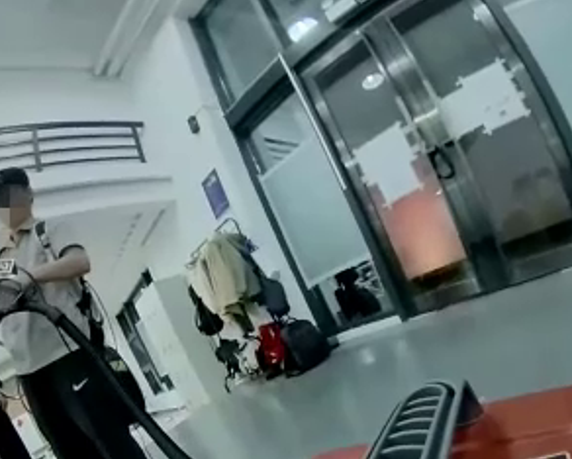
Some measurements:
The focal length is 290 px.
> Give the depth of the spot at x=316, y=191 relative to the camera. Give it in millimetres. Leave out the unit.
2948
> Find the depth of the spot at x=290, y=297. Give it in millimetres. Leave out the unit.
2982
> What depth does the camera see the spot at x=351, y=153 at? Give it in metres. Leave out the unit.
2.646
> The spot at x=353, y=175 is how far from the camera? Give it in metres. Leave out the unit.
2.647
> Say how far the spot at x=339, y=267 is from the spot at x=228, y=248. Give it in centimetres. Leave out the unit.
105.9
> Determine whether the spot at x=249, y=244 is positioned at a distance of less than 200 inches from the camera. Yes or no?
yes
